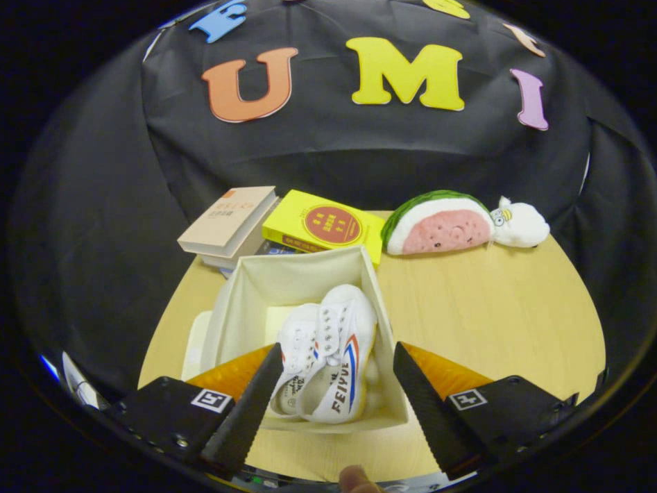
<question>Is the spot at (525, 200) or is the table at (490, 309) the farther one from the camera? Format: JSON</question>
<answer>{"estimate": "spot at (525, 200)"}</answer>
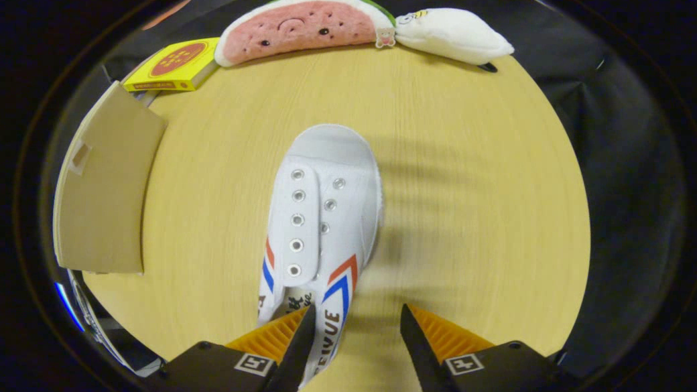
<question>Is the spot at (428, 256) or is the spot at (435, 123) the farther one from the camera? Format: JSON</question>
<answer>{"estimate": "spot at (435, 123)"}</answer>
